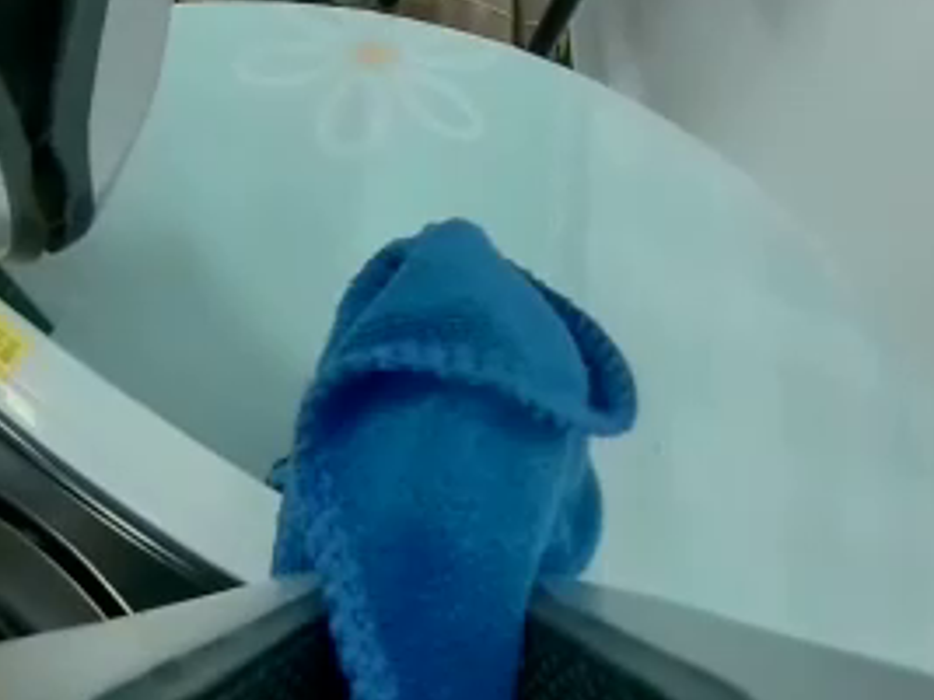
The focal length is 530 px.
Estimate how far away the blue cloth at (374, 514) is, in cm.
9.0
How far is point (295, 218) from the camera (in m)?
0.24
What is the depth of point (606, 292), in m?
0.26
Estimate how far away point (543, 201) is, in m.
0.28
